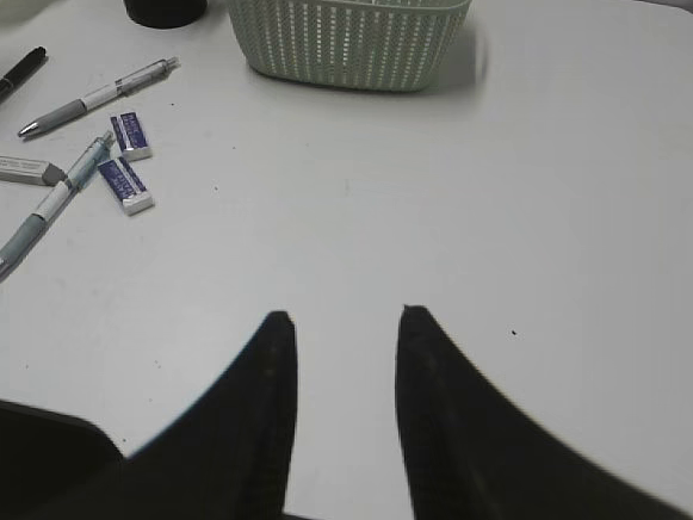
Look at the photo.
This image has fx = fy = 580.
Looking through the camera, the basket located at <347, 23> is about 0.45m away.
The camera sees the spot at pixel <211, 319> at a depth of 0.38m.
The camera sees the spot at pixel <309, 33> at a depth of 0.46m.
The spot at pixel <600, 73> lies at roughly 0.55m from the camera.
